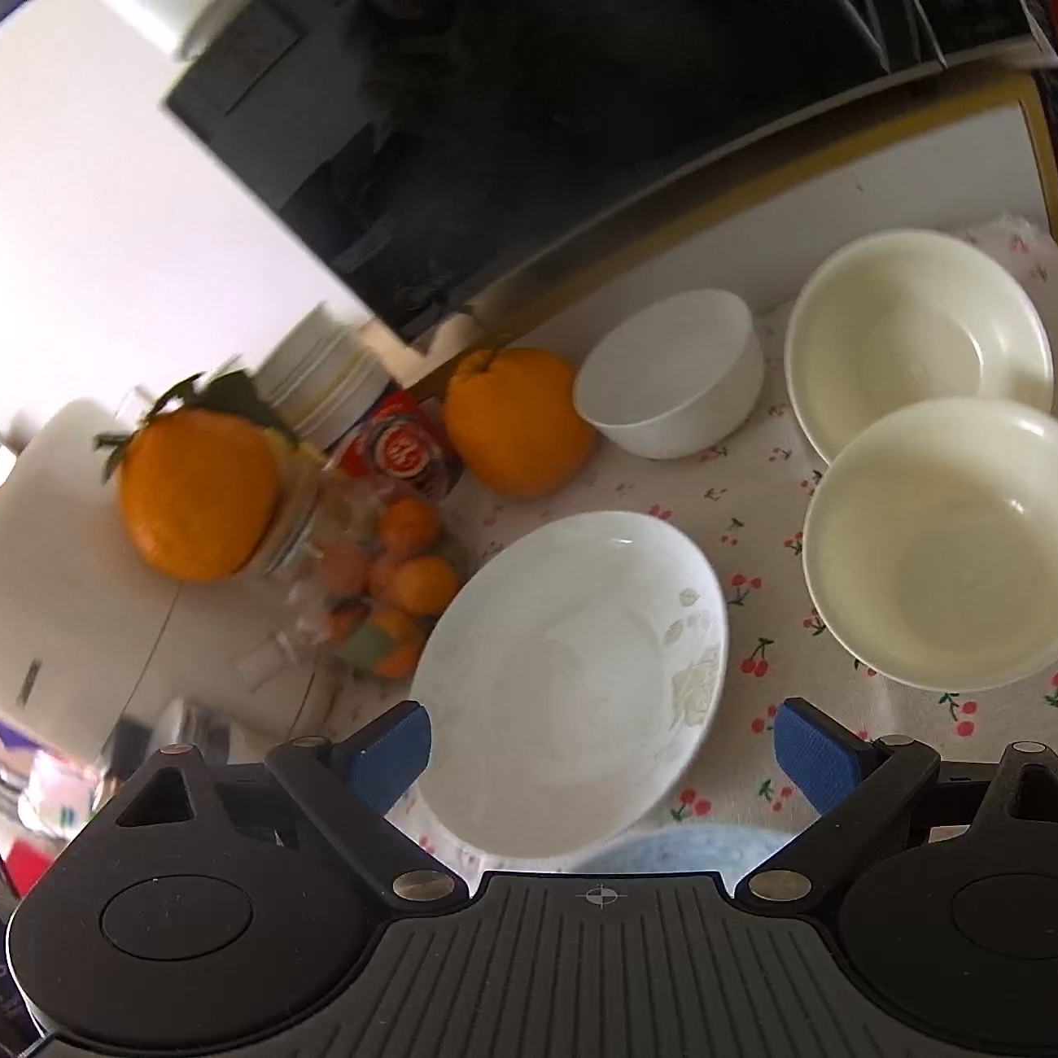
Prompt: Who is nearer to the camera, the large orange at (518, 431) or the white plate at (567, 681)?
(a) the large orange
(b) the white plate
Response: b

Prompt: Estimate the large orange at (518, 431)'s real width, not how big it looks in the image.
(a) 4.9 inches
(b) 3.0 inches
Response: b

